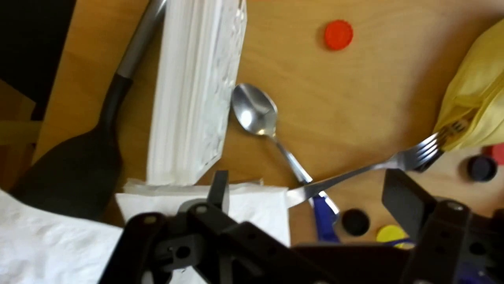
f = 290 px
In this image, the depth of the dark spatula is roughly 31.1 centimeters.
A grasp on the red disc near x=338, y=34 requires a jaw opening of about 3.3 centimeters.
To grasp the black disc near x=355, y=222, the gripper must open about 3.2 centimeters.
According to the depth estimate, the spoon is 32.2 centimeters from the camera.
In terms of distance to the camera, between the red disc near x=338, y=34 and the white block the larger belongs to the red disc.
